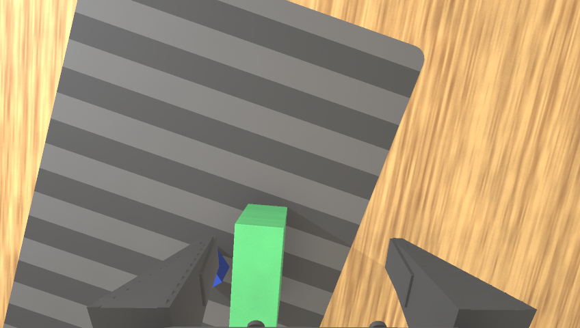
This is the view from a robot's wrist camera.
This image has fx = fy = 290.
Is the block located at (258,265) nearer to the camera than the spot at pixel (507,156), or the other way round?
the block located at (258,265)
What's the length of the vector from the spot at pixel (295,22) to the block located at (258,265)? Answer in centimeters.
roughly 18.8cm
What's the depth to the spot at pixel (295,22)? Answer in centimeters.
roughly 22.8cm
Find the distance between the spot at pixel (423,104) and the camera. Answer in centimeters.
roughly 23.3cm
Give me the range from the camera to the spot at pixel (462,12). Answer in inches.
roughly 8.8in
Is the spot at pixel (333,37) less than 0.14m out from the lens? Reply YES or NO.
NO
